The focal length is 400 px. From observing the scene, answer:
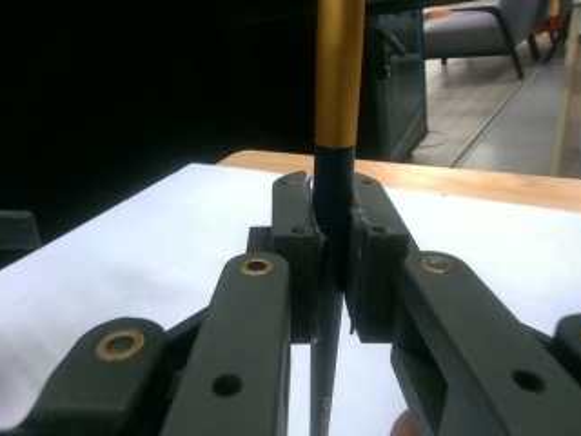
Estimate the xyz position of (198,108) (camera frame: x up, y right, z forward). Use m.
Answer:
(0.403, -0.335, 1.448)

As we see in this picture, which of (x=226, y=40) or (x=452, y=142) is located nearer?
(x=226, y=40)

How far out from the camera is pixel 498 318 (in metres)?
0.06

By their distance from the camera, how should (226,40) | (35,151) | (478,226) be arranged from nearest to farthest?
1. (478,226)
2. (35,151)
3. (226,40)

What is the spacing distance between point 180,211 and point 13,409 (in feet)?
0.87

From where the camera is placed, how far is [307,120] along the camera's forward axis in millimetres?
1481

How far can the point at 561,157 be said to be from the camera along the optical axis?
4.682ft

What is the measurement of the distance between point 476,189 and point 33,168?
3.653 ft

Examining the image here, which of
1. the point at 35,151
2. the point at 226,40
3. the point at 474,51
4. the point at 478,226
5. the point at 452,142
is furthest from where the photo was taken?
the point at 474,51

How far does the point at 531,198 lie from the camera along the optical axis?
393mm

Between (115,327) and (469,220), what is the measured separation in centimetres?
34.4

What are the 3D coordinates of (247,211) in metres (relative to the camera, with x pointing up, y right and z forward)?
(0.007, -0.049, 0.454)

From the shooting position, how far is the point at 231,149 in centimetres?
156.9

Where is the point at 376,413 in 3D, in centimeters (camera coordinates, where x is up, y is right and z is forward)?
(-10.8, 4.8, 21.7)

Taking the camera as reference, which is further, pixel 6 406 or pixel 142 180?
pixel 142 180

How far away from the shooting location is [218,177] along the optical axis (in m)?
0.56

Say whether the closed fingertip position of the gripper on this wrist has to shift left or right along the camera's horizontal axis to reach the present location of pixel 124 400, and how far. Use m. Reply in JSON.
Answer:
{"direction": "left", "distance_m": 0.031}

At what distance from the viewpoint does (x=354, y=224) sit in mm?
92

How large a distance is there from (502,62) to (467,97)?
0.97m

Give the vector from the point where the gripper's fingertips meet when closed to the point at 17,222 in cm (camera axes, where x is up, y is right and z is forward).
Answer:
(0.4, -18.4, 13.9)

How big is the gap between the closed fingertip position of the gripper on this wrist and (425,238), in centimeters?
25.4

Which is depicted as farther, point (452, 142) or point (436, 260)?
point (452, 142)

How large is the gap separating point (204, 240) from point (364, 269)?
35.1cm

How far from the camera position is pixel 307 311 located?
86 mm

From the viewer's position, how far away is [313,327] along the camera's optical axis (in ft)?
0.29

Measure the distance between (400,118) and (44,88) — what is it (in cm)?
136.6

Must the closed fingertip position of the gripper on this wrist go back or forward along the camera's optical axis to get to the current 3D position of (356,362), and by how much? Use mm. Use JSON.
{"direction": "forward", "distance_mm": 137}
